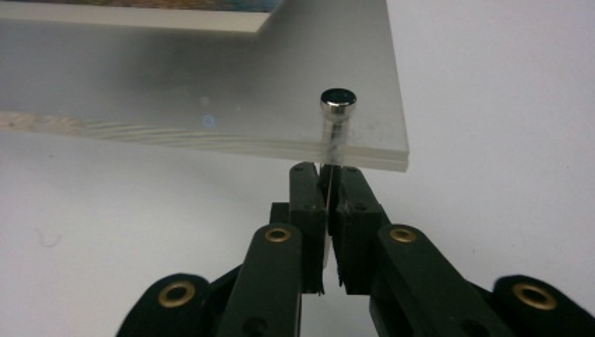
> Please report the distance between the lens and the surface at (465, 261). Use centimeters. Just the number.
12.9
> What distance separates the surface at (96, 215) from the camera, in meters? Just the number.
0.149
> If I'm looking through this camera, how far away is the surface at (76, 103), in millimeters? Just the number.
182
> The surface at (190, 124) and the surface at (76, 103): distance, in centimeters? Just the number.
7.4
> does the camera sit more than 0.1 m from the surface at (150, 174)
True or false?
true
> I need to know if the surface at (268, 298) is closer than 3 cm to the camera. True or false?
false
